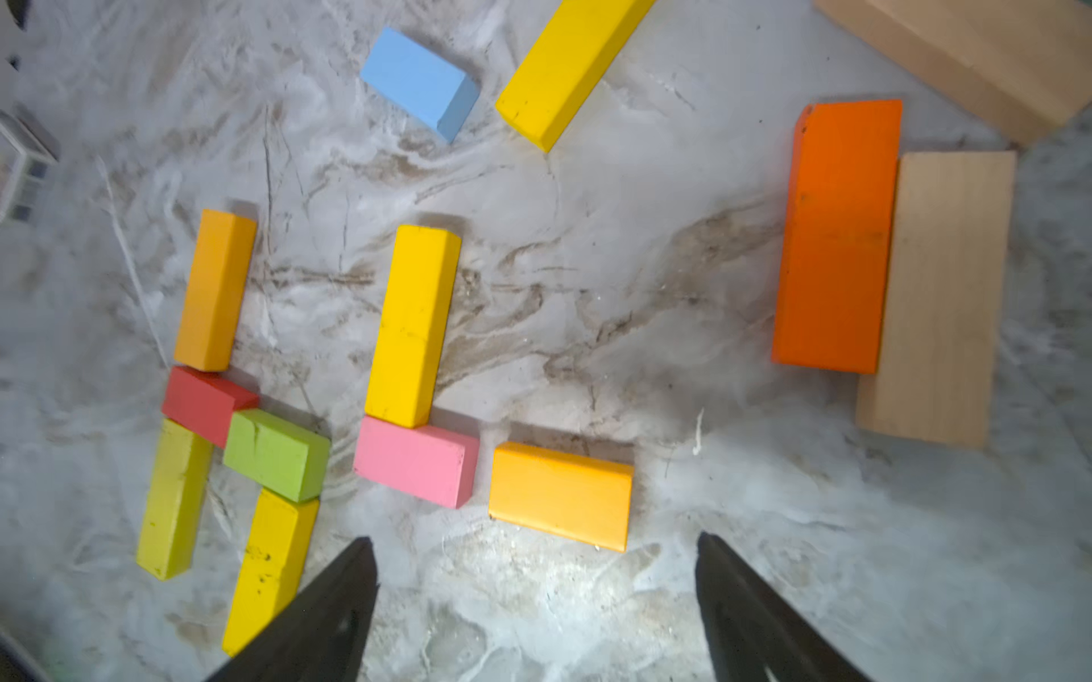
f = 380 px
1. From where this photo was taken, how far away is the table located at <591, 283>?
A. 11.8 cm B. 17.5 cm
B. 17.5 cm
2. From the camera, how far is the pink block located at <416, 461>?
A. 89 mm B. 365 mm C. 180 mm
C. 180 mm
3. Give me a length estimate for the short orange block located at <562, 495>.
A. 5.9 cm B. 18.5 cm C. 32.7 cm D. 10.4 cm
A. 5.9 cm
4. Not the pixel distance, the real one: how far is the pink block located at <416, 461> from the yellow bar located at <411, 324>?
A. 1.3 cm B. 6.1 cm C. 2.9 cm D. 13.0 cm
B. 6.1 cm
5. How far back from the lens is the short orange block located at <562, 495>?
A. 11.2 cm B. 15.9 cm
B. 15.9 cm
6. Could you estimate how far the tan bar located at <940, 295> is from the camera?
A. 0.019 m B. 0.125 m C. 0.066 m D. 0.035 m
B. 0.125 m
